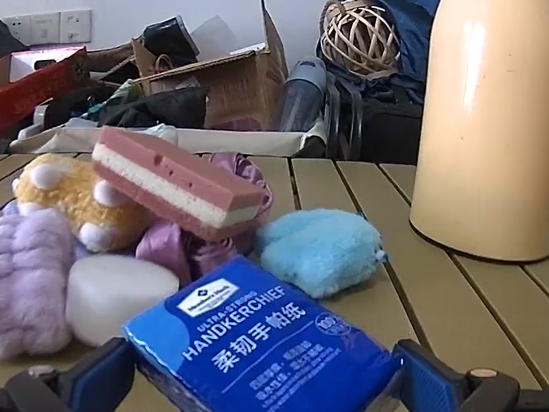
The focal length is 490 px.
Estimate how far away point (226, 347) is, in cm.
12.3
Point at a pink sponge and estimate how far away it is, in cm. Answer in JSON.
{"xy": [184, 189], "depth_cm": 27.9}
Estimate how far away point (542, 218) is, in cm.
34.8
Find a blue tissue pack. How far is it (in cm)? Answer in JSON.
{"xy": [279, 381], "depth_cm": 11.5}
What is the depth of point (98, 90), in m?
0.792
